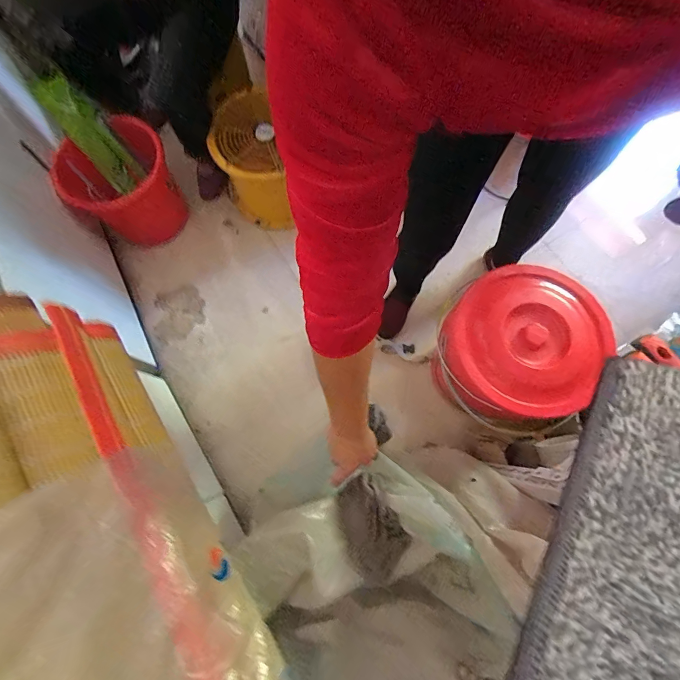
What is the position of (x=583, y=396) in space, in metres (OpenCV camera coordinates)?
(0.469, 0.109, 0.702)

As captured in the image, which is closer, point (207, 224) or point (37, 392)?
point (37, 392)

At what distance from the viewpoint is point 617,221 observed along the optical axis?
156.8 centimetres

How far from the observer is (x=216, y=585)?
0.454 metres

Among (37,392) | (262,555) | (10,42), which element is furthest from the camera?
(10,42)

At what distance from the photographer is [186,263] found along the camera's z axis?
4.204 feet

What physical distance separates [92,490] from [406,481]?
19.38 inches

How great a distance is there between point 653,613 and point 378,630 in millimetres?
659

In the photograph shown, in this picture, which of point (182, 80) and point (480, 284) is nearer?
point (480, 284)

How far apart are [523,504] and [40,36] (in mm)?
1405

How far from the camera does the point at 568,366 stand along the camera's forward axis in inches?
28.82

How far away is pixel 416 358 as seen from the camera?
1153 mm

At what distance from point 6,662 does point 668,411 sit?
509 mm

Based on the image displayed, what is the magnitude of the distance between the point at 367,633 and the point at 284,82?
752 mm

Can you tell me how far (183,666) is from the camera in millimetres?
373

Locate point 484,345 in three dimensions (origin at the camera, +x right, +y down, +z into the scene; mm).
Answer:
(301, 11, 760)

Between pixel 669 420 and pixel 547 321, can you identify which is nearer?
pixel 669 420

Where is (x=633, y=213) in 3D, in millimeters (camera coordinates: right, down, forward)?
(1269, -546, 1575)

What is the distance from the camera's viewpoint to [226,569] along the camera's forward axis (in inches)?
18.81

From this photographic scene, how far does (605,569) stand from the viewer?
0.342 feet

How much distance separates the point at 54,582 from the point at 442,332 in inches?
28.90

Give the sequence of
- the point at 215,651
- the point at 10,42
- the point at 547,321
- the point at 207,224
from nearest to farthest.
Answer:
1. the point at 215,651
2. the point at 547,321
3. the point at 10,42
4. the point at 207,224

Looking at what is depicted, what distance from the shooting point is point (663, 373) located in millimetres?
143
